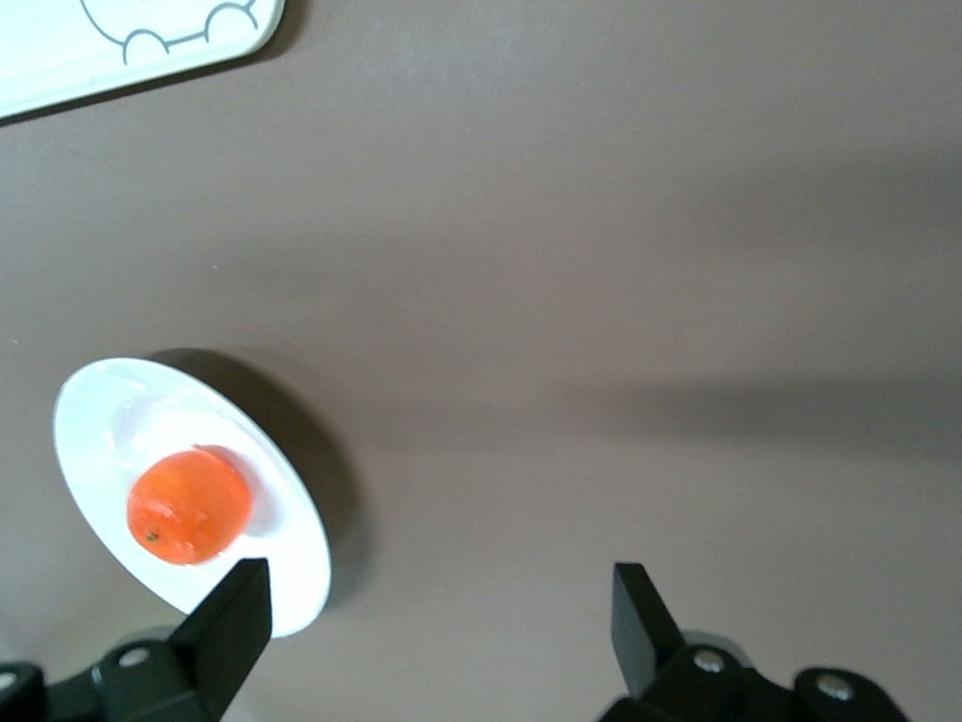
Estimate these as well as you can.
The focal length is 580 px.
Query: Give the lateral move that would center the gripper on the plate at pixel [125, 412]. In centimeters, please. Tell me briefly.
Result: 23.8 cm left, more or less.
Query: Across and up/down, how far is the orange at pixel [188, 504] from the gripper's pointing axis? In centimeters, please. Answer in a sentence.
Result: The gripper should go 17.2 cm left and 5.1 cm down.
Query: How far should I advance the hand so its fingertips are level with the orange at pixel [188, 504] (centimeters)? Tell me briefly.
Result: Approximately 19.3 cm.
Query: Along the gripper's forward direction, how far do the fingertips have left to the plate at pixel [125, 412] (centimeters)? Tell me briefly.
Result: 24.4 cm.
